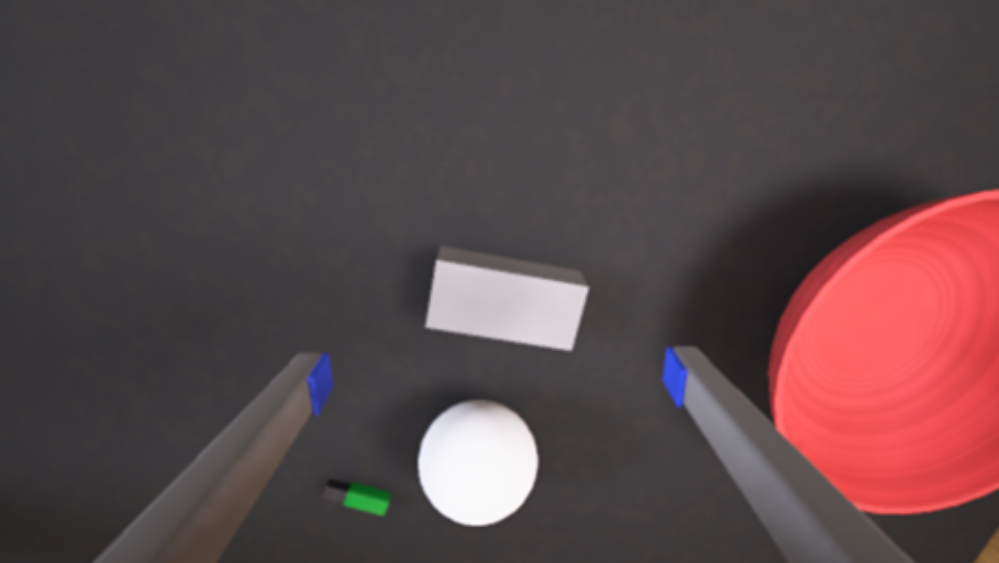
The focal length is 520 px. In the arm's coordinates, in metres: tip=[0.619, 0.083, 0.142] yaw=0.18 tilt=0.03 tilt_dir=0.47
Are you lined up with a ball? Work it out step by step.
Ball: pixel (477, 462)
Going straight down, the gripper lands at: (494, 284)
Offset right in the picture ≈ -0.009 m
Offset up in the picture ≈ -0.073 m
Picture right, in the arm's axes = (cos(yaw), sin(yaw)) = (cos(0.18), sin(0.18)) = (0.984, 0.179)
Picture up, in the arm's axes = (-sin(yaw), cos(yaw)) = (-0.179, 0.984)
Move = offset right × picture right + offset up × picture up = -0.009 × (0.984, 0.179) + (-0.073) × (-0.179, 0.984) = (0.004, -0.073) m
Target = tip + move = (0.619, 0.083) + (0.004, -0.073) = (0.623, 0.010) m
Length of the move = √(0.004² + (-0.073)²) = 0.073 m
Lined up (within 0.02 m)? 0.073 ≥ 0.02, so no
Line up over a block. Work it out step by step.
Block: pixel (506, 299)
Going straight down, the gripper lands at: (494, 284)
Offset right in the picture ≈ 0.005 m
Offset up in the picture ≈ -0.008 m
Picture right, in the arm's axes = (cos(yaw), sin(yaw)) = (cos(0.18), sin(0.18)) = (0.984, 0.179)
Picture up, in the arm's axes = (-sin(yaw), cos(yaw)) = (-0.179, 0.984)
Move = offset right × picture right + offset up × picture up = 0.005 × (0.984, 0.179) + (-0.008) × (-0.179, 0.984) = (0.006, -0.007) m
Target = tip + move = (0.619, 0.083) + (0.006, -0.007) = (0.625, 0.076) m
Length of the move = √(0.006² + (-0.007)²) = 0.009 m
Lined up before the move (within 0.02 m)? 0.009 < 0.02, so yes
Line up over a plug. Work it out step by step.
Plug: pixel (358, 496)
Going straight down, the gripper lands at: (494, 284)
Offset right in the picture ≈ -0.075 m
Offset up in the picture ≈ -0.126 m
Picture right, in the arm's axes = (cos(yaw), sin(yaw)) = (cos(0.18), sin(0.18)) = (0.984, 0.179)
Picture up, in the arm's axes = (-sin(yaw), cos(yaw)) = (-0.179, 0.984)
Move = offset right × picture right + offset up × picture up = -0.075 × (0.984, 0.179) + (-0.126) × (-0.179, 0.984) = (-0.051, -0.137) m
Target = tip + move = (0.619, 0.083) + (-0.051, -0.137) = (0.568, -0.054) m
Length of the move = √((-0.051)² + (-0.137)²) = 0.146 m
Lined up before the move (within 0.02 m)? 0.146 ≥ 0.02, so no
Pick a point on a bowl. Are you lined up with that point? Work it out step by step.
Bowl: pixel (952, 347)
Going straight down, the gripper lands at: (494, 284)
Offset right in the picture ≈ 0.240 m
Offset up in the picture ≈ -0.046 m
Picture right, in the arm's axes = (cos(yaw), sin(yaw)) = (cos(0.18), sin(0.18)) = (0.984, 0.179)
Picture up, in the arm's axes = (-sin(yaw), cos(yaw)) = (-0.179, 0.984)
Move = offset right × picture right + offset up × picture up = 0.240 × (0.984, 0.179) + (-0.046) × (-0.179, 0.984) = (0.244, -0.002) m
Target = tip + move = (0.619, 0.083) + (0.244, -0.002) = (0.863, 0.081) m
Length of the move = √(0.244² + (-0.002)²) = 0.244 m
Lined up (within 0.02 m)? 0.244 ≥ 0.02, so no
